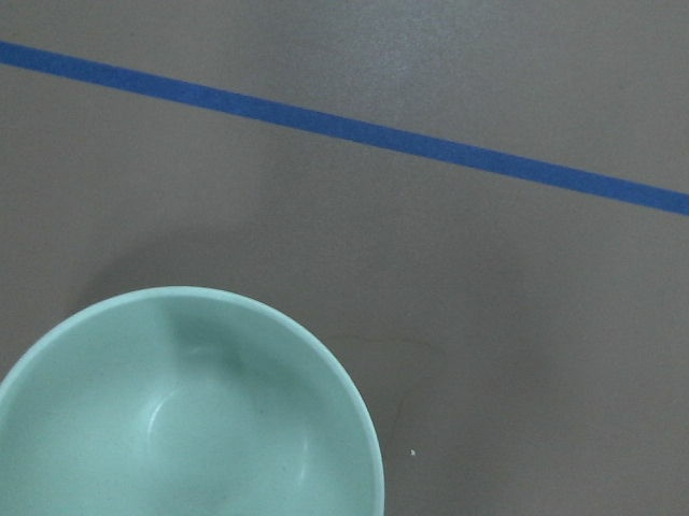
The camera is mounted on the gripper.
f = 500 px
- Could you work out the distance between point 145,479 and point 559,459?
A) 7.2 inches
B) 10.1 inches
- A
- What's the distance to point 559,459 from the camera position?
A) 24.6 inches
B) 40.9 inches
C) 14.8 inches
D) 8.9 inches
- D
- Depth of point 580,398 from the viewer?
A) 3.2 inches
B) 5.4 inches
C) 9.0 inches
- C
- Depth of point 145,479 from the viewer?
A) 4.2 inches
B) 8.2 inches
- B
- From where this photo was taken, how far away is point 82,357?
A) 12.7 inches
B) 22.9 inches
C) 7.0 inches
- C
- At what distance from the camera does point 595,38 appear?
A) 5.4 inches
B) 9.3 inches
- B
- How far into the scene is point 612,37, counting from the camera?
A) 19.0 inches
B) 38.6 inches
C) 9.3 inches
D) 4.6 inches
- C
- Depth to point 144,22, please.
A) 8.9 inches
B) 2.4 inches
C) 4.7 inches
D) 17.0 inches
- A
